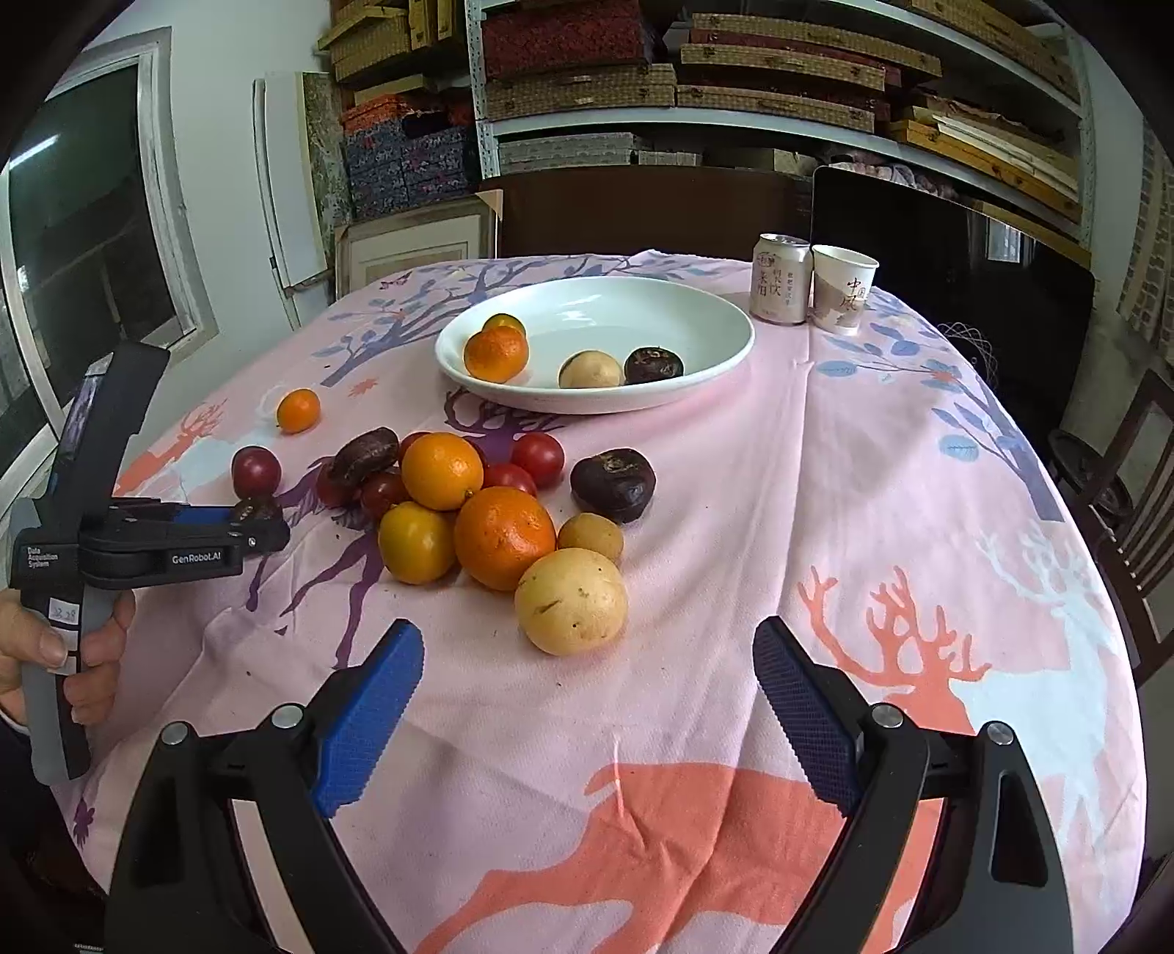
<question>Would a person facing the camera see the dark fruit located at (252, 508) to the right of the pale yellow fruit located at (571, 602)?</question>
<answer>yes</answer>
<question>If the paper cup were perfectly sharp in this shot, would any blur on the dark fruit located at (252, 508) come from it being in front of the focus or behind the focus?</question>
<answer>in front of the focus</answer>
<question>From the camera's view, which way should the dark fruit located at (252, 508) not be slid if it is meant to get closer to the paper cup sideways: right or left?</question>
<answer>left</answer>
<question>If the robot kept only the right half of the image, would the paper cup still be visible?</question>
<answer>yes</answer>
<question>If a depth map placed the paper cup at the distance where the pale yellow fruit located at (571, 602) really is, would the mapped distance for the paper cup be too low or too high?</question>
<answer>too low</answer>
